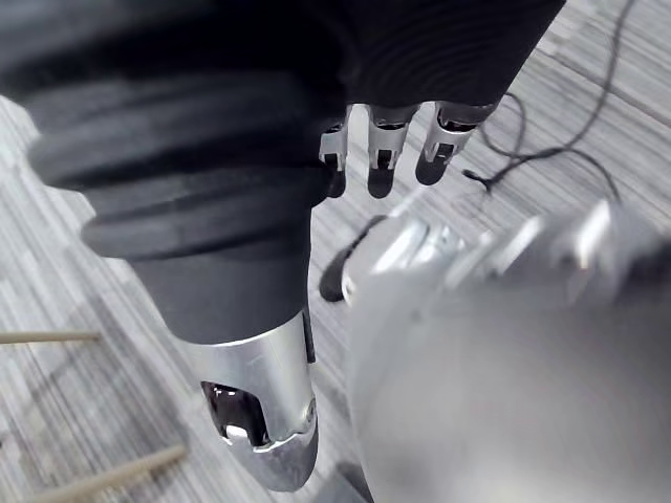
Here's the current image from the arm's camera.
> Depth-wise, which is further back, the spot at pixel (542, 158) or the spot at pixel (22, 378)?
The spot at pixel (22, 378).
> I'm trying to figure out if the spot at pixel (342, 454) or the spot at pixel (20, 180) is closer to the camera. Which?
The spot at pixel (342, 454).
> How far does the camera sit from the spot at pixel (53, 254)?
82 centimetres.
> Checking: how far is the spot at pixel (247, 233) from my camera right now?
5 centimetres.
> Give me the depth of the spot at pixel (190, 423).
63 centimetres.
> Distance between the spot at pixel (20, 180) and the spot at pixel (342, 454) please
113 centimetres.
